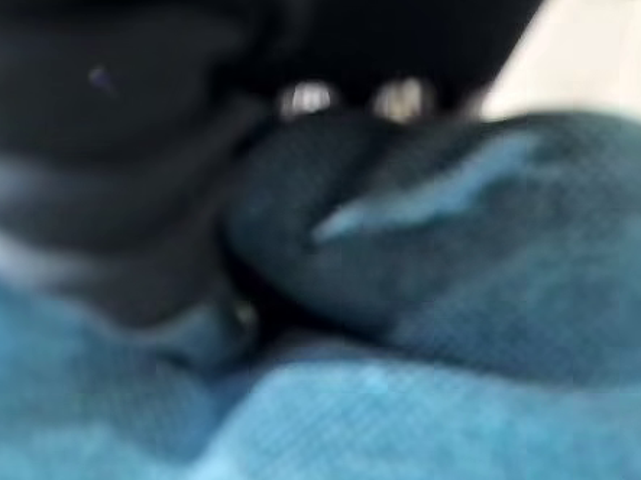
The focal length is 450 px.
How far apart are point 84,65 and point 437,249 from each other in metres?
0.046

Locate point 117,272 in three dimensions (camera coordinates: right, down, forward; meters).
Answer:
(-0.028, 0.005, 0.064)

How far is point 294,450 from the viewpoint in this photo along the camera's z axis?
60 mm

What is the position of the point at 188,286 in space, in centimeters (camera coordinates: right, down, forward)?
(-2.0, 0.7, 6.8)

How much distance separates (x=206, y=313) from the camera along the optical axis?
7.0cm

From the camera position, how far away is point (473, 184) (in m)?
0.064

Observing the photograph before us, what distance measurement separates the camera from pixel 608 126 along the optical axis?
6.4 centimetres

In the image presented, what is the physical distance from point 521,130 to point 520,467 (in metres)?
0.044

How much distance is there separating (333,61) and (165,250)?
0.120 ft

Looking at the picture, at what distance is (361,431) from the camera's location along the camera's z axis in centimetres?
5.7

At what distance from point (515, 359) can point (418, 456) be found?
0.018 m

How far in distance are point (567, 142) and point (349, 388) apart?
0.045 meters

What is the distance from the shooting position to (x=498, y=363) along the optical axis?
2.33 inches

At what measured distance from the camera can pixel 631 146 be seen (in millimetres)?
63

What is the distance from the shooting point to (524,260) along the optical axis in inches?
2.39

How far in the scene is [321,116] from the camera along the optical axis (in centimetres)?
7.1

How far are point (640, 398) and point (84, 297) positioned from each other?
0.244 feet

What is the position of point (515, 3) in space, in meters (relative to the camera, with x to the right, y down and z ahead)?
(0.028, -0.033, 0.070)
